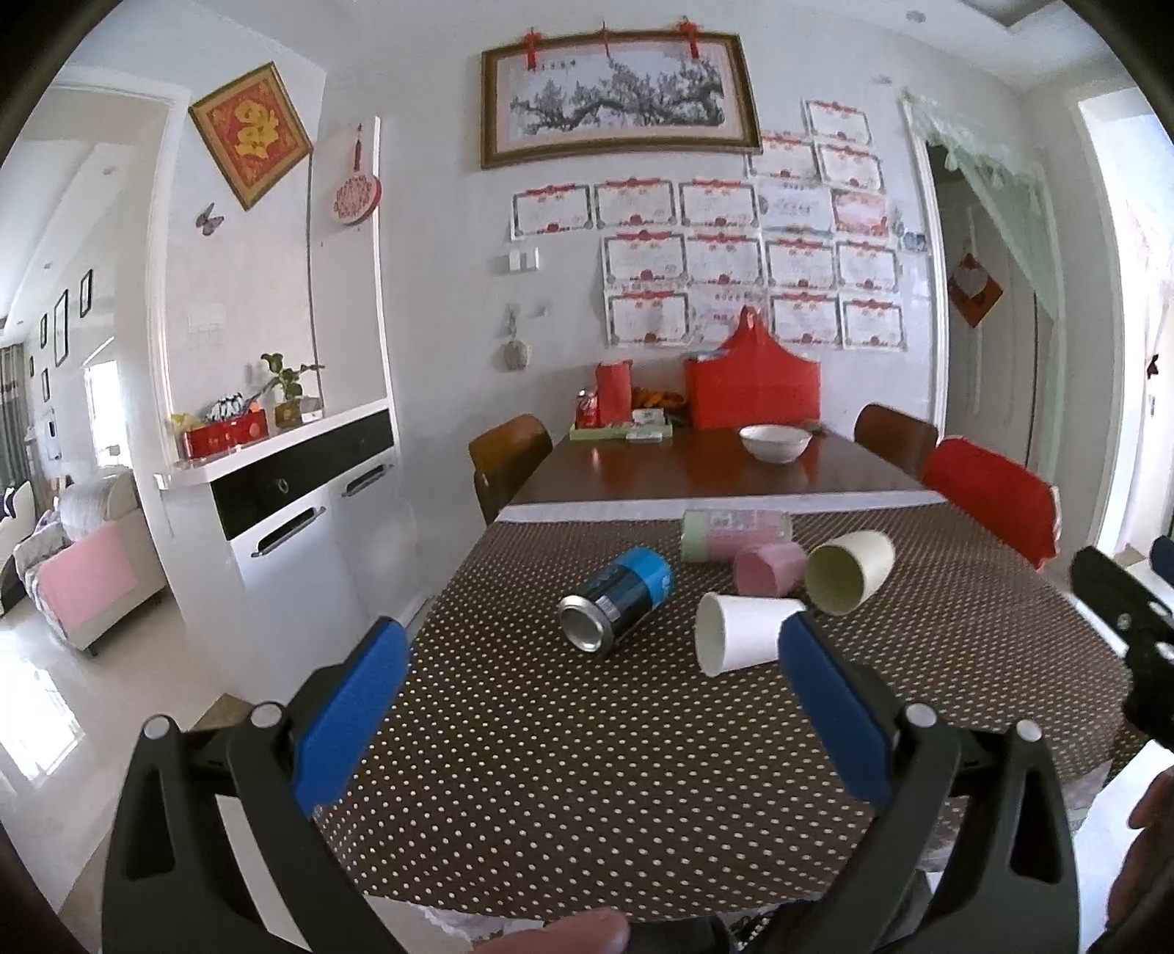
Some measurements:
Q1. Someone ordered these by distance from the lens, farthest first: the green-pink cylinder at pixel (734, 535), then the white paper cup at pixel (742, 639). Is that wrong or correct?
A1. Correct.

Q2. A curtain drawn across the picture starting from the right side would cover which first, the cream cup at pixel (850, 571) or the blue can at pixel (618, 599)?
A2. The cream cup.

